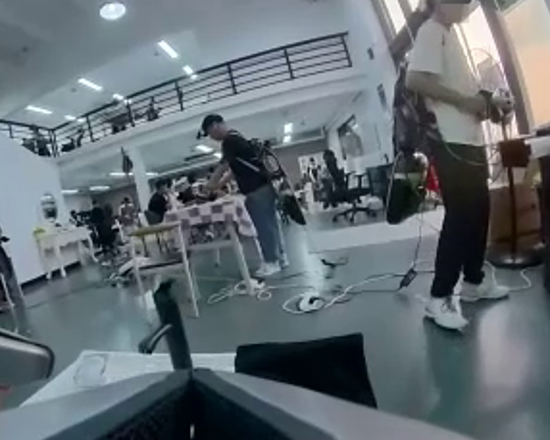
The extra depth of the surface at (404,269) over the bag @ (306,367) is 1.8 m.
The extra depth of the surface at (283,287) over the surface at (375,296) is 0.4 m.
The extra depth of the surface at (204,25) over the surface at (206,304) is 4.0 m.
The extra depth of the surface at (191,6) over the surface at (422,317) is 4.0 m.
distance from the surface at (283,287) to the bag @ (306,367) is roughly 1.8 m
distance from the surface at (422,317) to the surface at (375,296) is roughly 0.4 m
